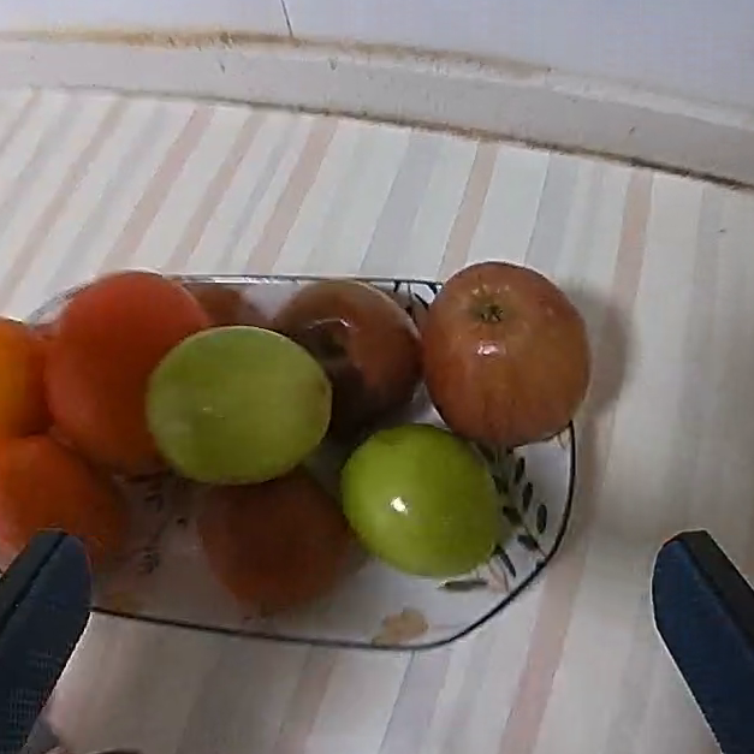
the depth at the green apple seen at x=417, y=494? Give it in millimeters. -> I'd estimate 254mm.
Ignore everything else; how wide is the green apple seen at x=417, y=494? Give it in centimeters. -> About 5.3cm.
